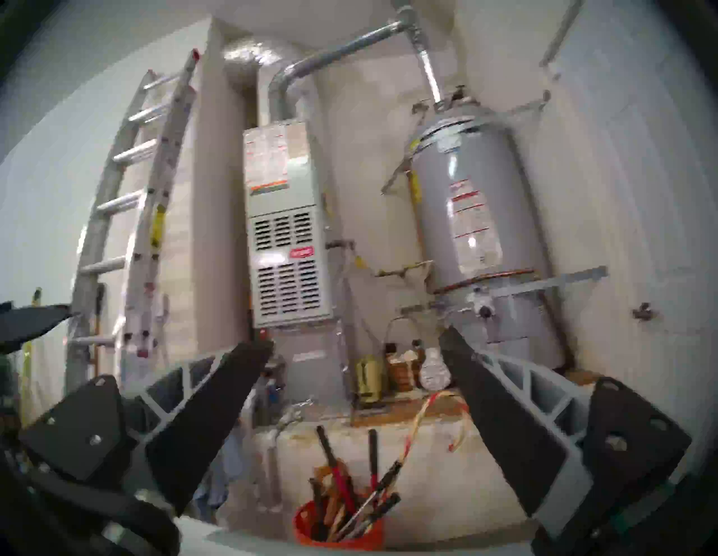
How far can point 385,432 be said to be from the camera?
3.374 ft

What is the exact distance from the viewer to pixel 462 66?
1.933 meters

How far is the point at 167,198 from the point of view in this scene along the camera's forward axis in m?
1.123

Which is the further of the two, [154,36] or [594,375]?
[154,36]

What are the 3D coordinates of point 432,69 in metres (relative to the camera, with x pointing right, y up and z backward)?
(0.509, 1.323, -1.624)

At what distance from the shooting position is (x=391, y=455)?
1011mm

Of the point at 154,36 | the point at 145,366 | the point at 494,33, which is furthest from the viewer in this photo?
the point at 154,36

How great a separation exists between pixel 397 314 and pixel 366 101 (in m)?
1.729

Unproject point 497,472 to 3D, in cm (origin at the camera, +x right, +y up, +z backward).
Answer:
(58.6, -82.3, -97.2)

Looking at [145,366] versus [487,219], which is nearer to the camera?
[145,366]

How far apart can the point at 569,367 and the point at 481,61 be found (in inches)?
78.05

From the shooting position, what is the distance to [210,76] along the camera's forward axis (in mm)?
1546

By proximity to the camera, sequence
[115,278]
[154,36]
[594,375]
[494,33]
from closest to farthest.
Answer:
1. [594,375]
2. [115,278]
3. [494,33]
4. [154,36]

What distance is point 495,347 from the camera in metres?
1.111

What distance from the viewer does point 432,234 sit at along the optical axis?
4.775 ft

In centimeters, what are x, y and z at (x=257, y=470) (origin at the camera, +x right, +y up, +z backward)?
(-41.7, -84.9, -104.7)

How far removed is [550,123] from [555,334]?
101.2 centimetres

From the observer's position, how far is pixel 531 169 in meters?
1.385

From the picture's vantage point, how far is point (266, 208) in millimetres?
1258

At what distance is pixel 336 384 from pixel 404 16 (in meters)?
2.080

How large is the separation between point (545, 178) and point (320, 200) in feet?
3.794

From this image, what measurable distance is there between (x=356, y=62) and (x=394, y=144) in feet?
3.068
